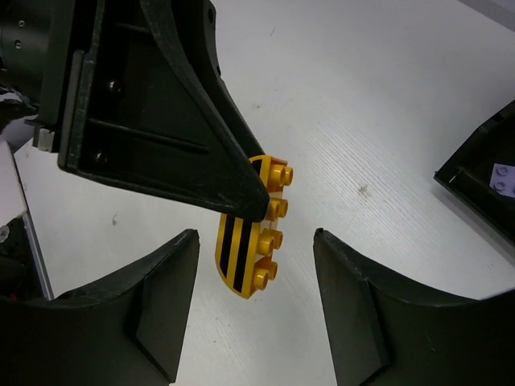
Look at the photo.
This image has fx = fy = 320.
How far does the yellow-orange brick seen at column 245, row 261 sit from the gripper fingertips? 0.6 in
